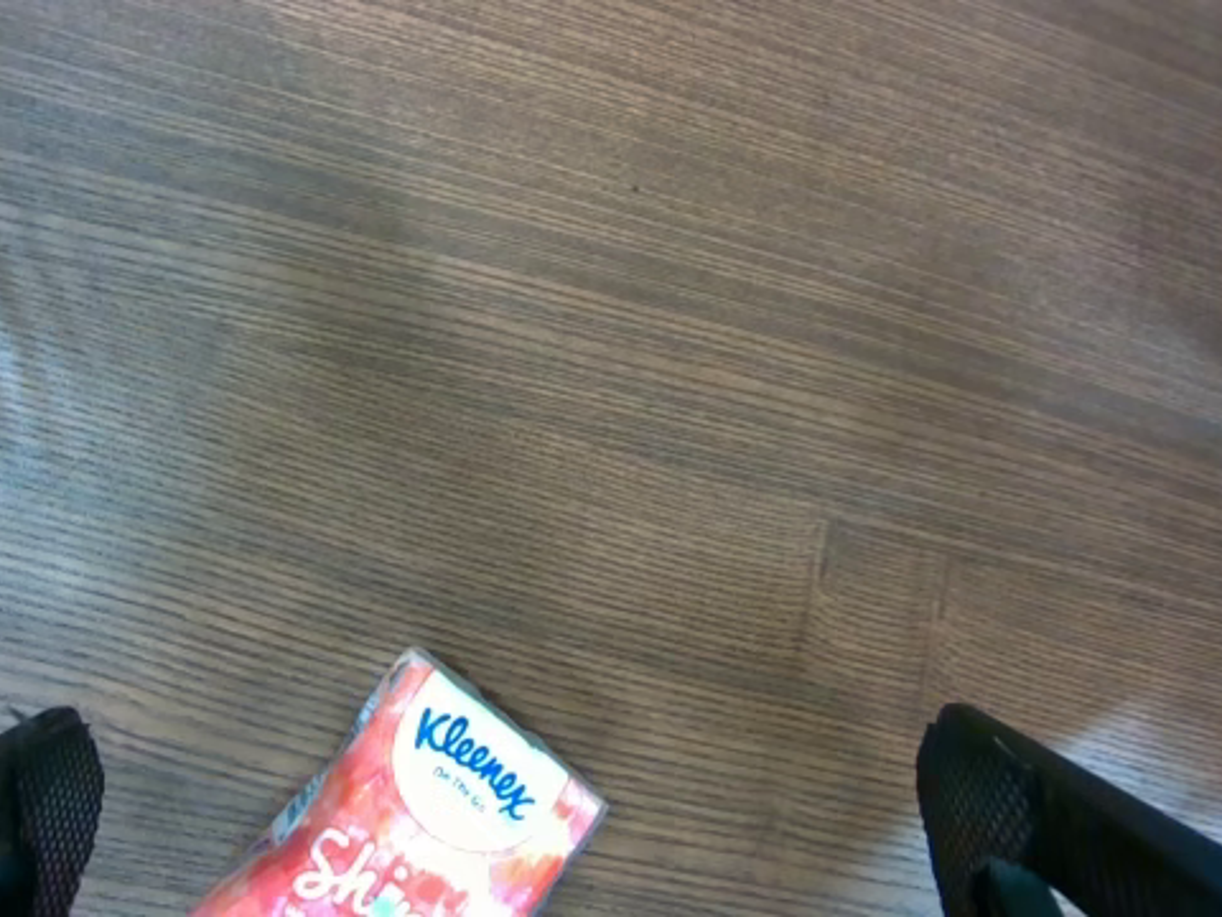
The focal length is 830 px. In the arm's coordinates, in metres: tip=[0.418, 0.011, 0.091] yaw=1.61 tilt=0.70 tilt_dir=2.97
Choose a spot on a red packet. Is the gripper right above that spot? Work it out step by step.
Red packet: at (441, 824)
Going straight down, the gripper lands at: (445, 709)
Gap right in the image: about -0.001 m
Gap up in the image: about -0.022 m
Image right, in the arm's axes = (cos(yaw), sin(yaw)) = (cos(1.61), sin(1.61)) = (-0.039, 0.999)
Image up, in the arm's axes = (-sin(yaw), cos(yaw)) = (-0.999, -0.039)
Move = gap right * image right + gap up * image up = -0.001 * (-0.039, 0.999) + (-0.022) * (-0.999, -0.039) = (0.022, 0.000) m
Goal = tip + move = (0.418, 0.011) + (0.022, 0.000) = (0.440, 0.011) m
Distance to move = sqrt(0.022^2 + 0.000^2) = 0.022 m
Lined up (within 0.02 m)? 0.022 >= 0.02, so no
